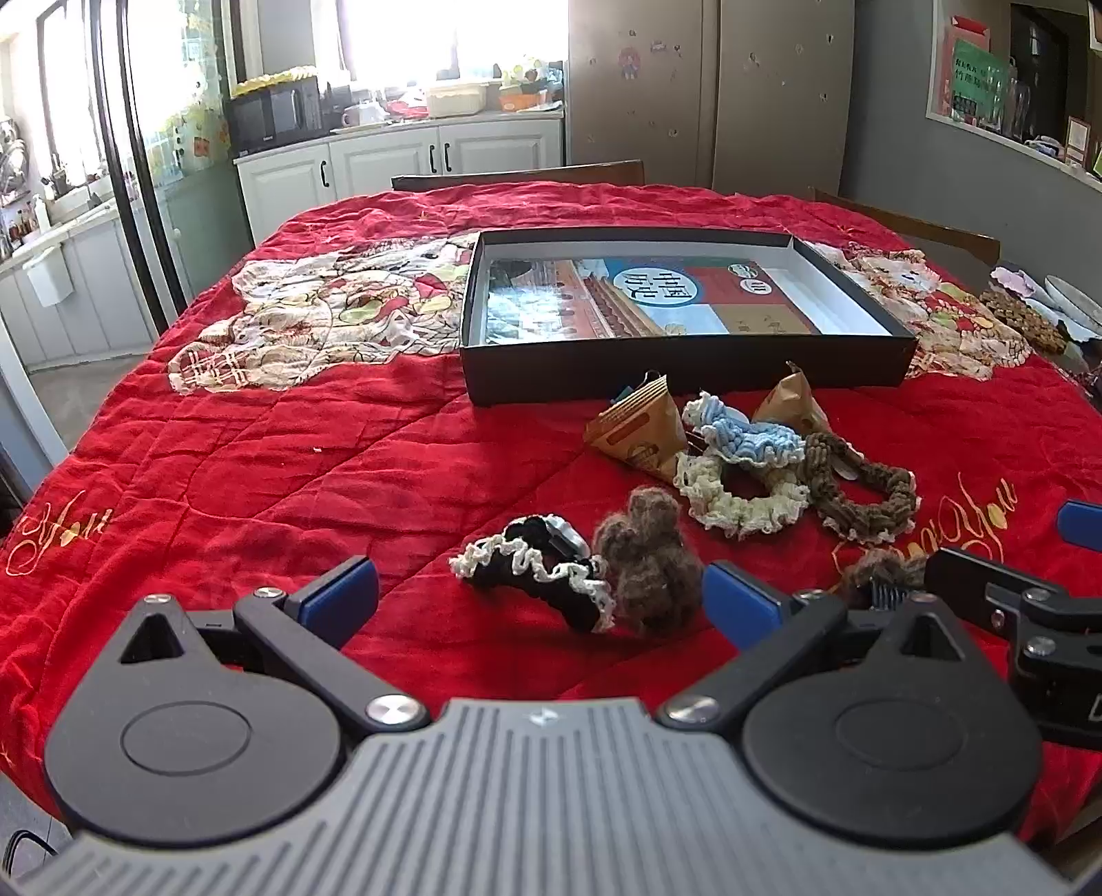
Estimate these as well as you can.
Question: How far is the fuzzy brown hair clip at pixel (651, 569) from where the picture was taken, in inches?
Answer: 6.6 inches

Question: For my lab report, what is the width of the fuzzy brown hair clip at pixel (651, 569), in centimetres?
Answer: 3.2 centimetres

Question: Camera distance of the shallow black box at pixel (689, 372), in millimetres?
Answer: 302 millimetres

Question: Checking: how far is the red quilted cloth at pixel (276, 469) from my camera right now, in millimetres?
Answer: 269 millimetres

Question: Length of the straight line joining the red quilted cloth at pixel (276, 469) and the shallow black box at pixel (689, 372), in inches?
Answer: 9.9 inches

